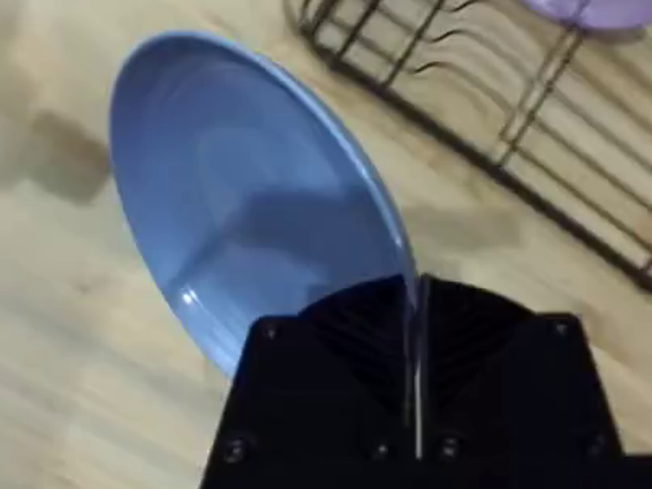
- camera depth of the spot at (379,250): 20.9 cm
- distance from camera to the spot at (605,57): 46.7 cm
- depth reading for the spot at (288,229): 23.1 cm
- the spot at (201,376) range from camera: 46.5 cm
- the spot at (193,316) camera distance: 26.1 cm
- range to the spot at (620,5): 41.8 cm
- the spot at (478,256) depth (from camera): 47.4 cm
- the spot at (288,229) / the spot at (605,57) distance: 37.4 cm
